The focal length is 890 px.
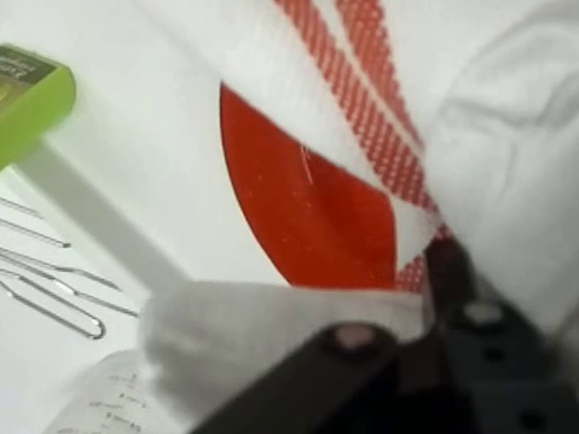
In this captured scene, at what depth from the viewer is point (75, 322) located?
53.0 cm

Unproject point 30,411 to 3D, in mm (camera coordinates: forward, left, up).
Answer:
(596, 165, -125)

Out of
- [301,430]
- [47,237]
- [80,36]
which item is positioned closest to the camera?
[301,430]

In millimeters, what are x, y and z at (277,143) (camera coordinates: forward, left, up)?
(382, 5, 32)

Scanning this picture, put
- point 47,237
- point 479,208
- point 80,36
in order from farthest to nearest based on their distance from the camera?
point 47,237 > point 80,36 > point 479,208

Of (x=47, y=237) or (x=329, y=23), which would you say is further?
(x=47, y=237)

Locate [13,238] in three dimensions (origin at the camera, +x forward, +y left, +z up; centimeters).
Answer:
(50.5, 15.0, -1.1)

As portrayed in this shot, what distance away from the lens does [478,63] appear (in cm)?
13.9

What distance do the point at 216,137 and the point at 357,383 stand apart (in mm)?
307

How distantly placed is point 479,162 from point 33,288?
428 mm

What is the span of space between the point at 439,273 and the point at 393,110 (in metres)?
0.031

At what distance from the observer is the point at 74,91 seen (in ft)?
1.386

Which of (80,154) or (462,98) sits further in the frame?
(80,154)

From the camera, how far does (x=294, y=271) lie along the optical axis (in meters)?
0.412

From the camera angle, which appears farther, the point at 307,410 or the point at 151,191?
the point at 151,191

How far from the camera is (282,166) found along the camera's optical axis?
1.277 feet

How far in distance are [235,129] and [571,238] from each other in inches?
10.33

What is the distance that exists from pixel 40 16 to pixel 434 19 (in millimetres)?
300

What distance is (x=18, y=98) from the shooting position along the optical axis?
0.389m

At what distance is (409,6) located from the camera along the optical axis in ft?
0.470

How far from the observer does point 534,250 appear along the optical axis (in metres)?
0.129

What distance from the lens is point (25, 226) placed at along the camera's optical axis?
497mm
